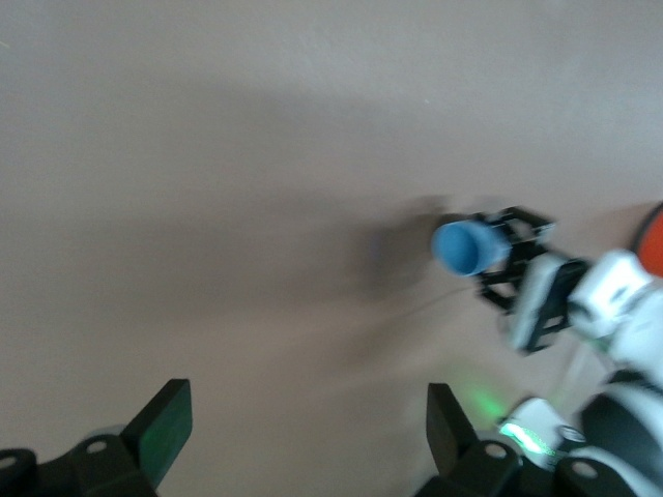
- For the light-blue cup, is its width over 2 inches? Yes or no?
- Yes
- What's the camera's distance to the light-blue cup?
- Around 20.0 inches
